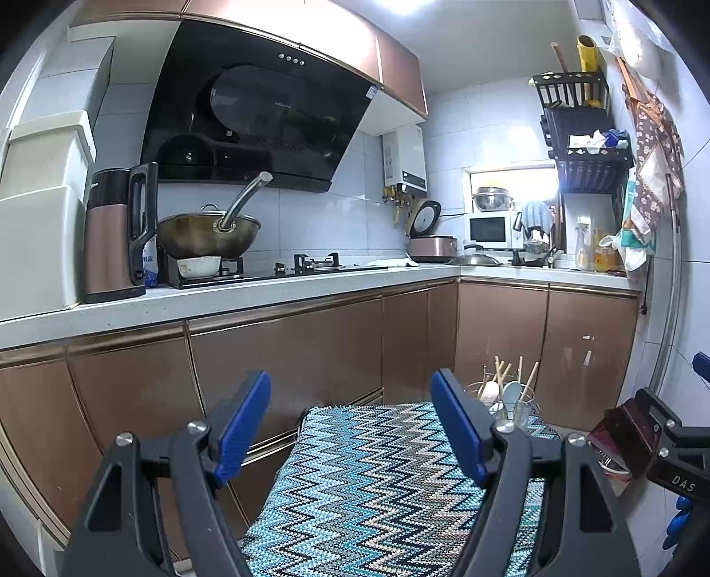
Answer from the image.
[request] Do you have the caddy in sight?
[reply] yes
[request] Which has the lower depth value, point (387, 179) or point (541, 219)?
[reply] Point (541, 219).
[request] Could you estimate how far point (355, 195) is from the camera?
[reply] Maybe 148.3cm.
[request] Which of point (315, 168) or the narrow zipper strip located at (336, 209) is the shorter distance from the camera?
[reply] The camera can't see the narrow zipper strip from here.
